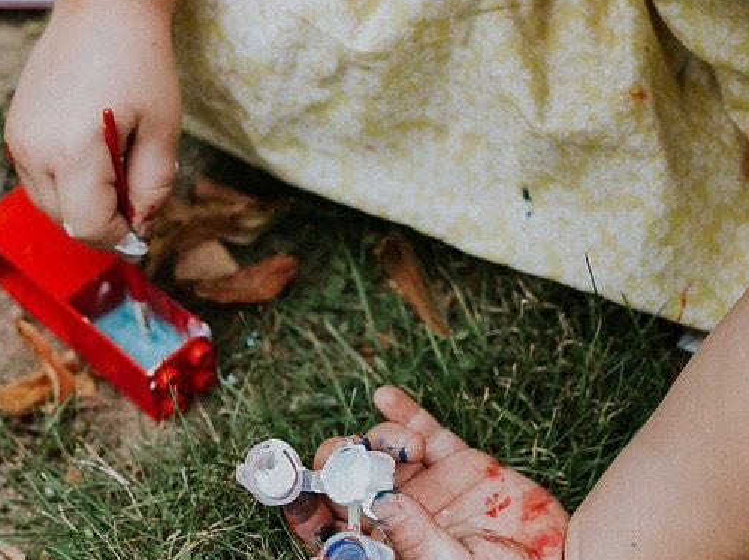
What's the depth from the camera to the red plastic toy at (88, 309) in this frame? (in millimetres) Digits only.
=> 760
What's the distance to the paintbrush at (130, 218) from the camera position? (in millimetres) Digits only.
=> 692
